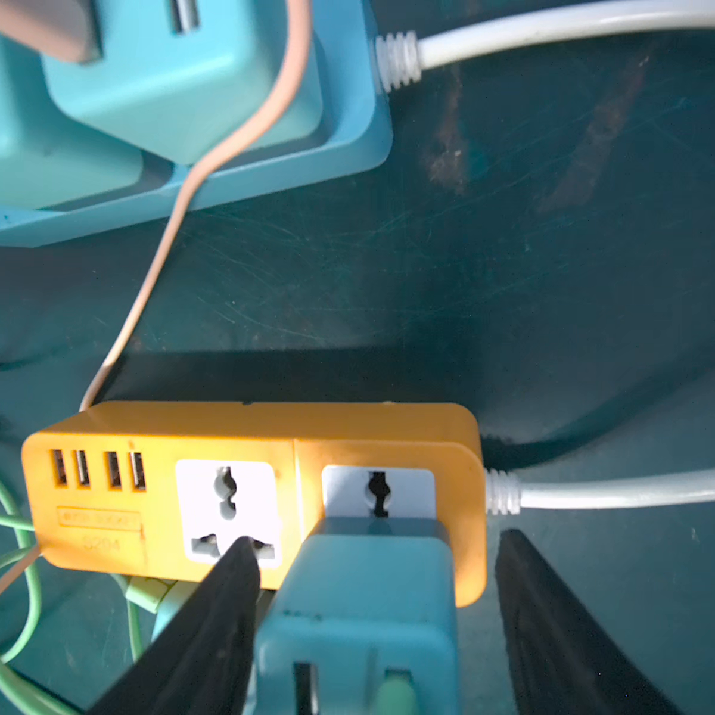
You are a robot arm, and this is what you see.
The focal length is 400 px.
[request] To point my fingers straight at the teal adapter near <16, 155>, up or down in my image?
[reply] up
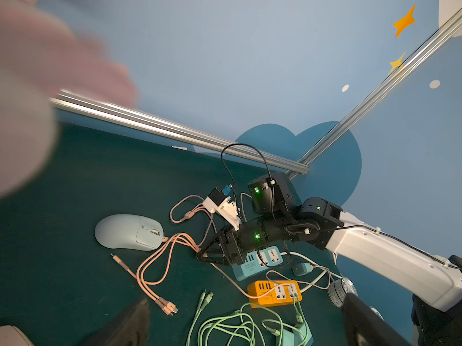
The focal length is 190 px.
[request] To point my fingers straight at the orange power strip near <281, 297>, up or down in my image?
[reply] down
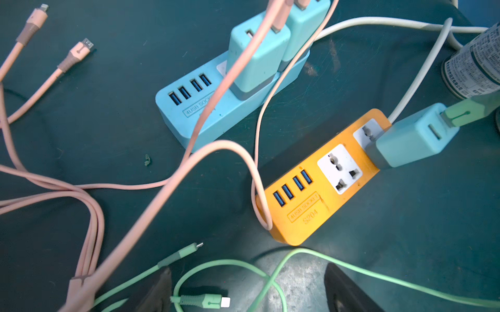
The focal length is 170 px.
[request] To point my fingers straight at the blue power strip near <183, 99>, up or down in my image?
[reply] up
